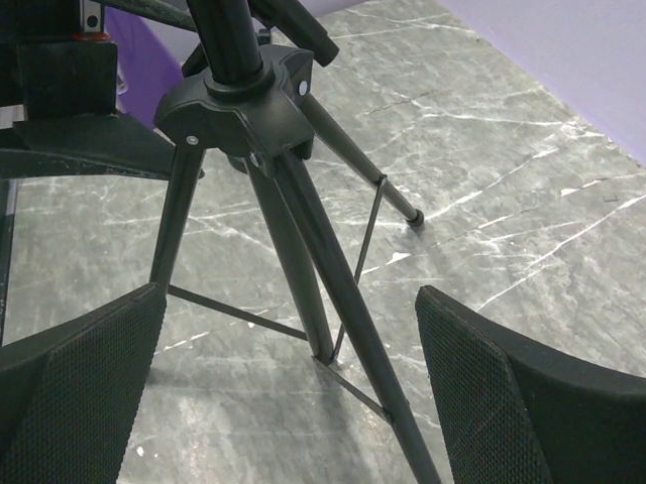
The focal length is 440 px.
As for the spot at column 446, row 103 and the spot at column 98, row 159, the farther away is the spot at column 446, row 103.
As for the spot at column 17, row 412 and the spot at column 102, row 165, the farther away is the spot at column 102, row 165.
As for the spot at column 510, row 307 and the spot at column 105, row 164, the farther away is the spot at column 510, row 307.
The range from the camera to the spot at column 631, row 121 is 489 mm.
Measured point to point, the spot at column 17, row 412 and the spot at column 631, row 121 are 593 mm apart.
The spot at column 102, row 165 lies at a distance from the spot at column 98, row 159 of about 3 mm.
